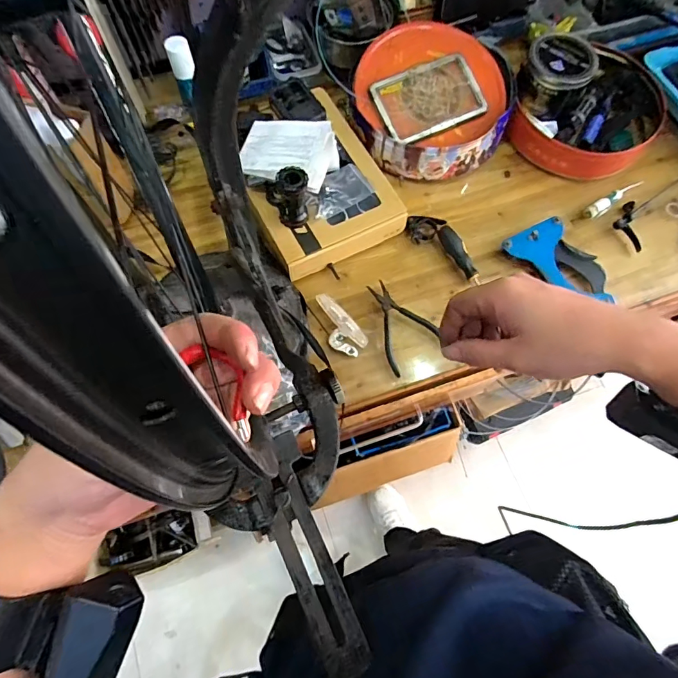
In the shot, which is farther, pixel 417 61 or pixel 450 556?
pixel 417 61

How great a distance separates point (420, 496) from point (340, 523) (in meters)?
0.25

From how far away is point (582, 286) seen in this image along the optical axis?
2.483 ft

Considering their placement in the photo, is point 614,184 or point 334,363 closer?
point 334,363

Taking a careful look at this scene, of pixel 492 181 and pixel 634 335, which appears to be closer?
pixel 634 335

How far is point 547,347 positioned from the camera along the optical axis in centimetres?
29.9

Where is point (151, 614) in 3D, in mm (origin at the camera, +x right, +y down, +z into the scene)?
(-503, 738, 1198)

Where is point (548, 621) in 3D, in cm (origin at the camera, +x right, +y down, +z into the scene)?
(14.3, 19.3, 30.3)

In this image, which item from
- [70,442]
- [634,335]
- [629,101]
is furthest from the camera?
[629,101]

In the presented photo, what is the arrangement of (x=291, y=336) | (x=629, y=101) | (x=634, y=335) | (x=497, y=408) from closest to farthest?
(x=634, y=335)
(x=291, y=336)
(x=629, y=101)
(x=497, y=408)

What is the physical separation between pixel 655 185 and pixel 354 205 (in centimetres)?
56.4

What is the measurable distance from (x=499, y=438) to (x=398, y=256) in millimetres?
974

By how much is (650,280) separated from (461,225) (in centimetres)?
34.0

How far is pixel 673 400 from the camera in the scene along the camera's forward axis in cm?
29.1

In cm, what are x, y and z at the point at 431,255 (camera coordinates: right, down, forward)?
(16.0, -14.5, 77.5)

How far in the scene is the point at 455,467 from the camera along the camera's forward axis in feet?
4.06

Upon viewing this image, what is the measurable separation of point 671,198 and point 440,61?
49.8 cm

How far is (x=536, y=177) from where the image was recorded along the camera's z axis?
2.737 ft

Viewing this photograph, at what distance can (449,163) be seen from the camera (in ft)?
2.58

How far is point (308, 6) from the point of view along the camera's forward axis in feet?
2.84

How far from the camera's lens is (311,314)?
73.0 cm

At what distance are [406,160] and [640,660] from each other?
28.98 inches

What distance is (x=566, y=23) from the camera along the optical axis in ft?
3.02
